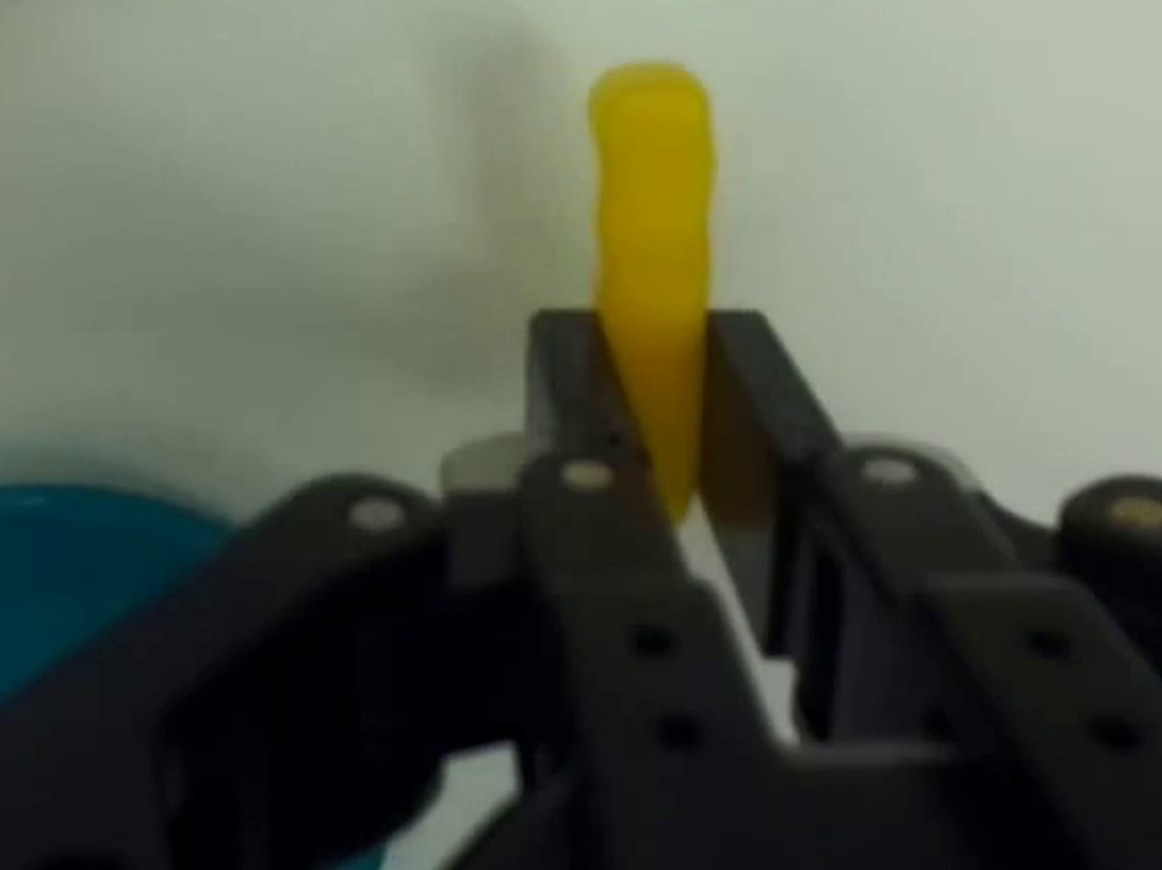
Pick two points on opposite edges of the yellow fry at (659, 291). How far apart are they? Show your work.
True span ~ 1.2 cm
Edges: (594, 294), (709, 290)
Apparent span = sqrt((709 - 594)**2 + (294 - 290)**2) = 115 px
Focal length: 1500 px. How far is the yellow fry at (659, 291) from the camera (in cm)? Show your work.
Distance from the camera = focal length * true span / apparent span = 1500 * 1.2 / 115 = 15.7 cm
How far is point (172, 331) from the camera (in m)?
0.196
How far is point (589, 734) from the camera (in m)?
0.089
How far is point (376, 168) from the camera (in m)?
0.190
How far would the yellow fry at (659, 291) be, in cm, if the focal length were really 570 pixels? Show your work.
Distance from the camera = focal length * true span / apparent span = 570 * 1.2 / 115 = 5.9 cm
